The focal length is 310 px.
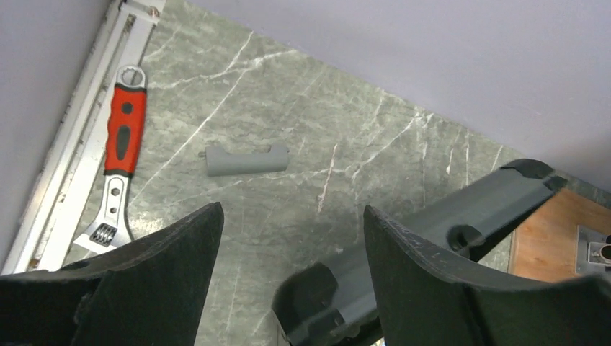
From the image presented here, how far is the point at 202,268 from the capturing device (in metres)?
0.121

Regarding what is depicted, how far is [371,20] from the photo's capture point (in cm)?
37.6

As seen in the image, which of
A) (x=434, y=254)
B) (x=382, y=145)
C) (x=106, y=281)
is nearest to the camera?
(x=106, y=281)

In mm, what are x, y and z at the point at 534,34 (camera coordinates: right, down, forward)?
(252, -154, 337)

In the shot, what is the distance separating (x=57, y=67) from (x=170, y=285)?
35.5 centimetres

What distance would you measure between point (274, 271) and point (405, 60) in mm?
341

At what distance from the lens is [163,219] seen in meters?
0.373

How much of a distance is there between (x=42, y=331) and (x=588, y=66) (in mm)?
515

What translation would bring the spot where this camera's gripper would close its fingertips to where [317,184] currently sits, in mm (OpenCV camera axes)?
(24, -4, 302)

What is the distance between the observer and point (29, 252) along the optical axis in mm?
337

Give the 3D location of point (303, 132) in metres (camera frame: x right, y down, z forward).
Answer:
(-0.001, -0.061, 0.451)

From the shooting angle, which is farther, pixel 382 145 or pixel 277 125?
pixel 382 145

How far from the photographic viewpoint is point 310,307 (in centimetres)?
21.2

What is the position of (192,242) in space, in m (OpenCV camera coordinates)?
(-0.040, 0.024, 0.111)

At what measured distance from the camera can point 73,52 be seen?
1.139 feet

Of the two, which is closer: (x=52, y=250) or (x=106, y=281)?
(x=106, y=281)

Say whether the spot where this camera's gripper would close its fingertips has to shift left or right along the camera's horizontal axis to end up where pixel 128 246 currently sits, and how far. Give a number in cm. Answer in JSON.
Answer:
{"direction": "left", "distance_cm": 4.7}

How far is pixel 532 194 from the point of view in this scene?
0.961 ft

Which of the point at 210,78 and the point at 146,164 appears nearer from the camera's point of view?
the point at 146,164

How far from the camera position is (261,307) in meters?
0.404

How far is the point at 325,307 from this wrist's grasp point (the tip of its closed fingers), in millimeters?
98

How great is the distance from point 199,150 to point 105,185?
4.36 inches

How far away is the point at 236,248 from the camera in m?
0.400

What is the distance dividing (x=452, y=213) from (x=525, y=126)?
0.372m

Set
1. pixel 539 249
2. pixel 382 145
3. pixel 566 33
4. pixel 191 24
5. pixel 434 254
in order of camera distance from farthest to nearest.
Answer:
pixel 539 249, pixel 382 145, pixel 191 24, pixel 566 33, pixel 434 254

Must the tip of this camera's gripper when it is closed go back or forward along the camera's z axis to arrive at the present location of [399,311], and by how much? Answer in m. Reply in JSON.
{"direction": "back", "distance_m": 0.055}

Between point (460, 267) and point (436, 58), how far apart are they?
0.407 metres
